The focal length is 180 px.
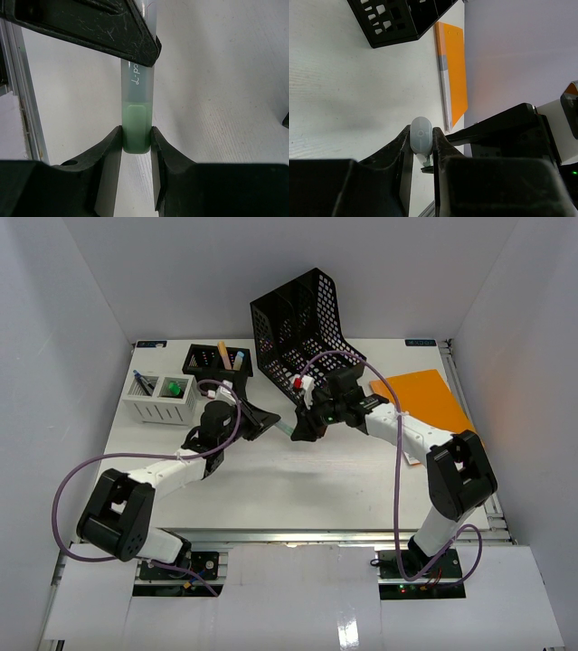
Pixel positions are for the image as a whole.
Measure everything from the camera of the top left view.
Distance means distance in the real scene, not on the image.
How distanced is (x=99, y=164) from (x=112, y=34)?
75 millimetres

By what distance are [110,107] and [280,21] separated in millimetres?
267

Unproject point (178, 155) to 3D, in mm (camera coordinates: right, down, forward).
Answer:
(17, 22, 86)

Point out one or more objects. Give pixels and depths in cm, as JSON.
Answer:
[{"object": "green cap", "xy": [136, 124], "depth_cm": 13.3}]

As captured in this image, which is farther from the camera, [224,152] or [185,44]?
[185,44]

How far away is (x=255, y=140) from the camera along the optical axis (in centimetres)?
22.9

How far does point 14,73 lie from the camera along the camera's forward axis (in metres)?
0.363

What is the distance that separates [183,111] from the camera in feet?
0.844

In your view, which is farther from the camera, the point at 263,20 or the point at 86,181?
the point at 263,20

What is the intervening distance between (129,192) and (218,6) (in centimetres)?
30.6

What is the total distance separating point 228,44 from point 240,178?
0.261 meters

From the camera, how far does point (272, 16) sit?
23.5 cm

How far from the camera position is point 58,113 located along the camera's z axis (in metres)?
0.318

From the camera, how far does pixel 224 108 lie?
0.796ft

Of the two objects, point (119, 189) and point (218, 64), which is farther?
point (119, 189)

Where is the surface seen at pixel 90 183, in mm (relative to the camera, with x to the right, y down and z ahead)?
(-19, 25, 61)

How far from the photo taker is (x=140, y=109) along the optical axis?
0.132 m

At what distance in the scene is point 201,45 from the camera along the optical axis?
25.8 cm
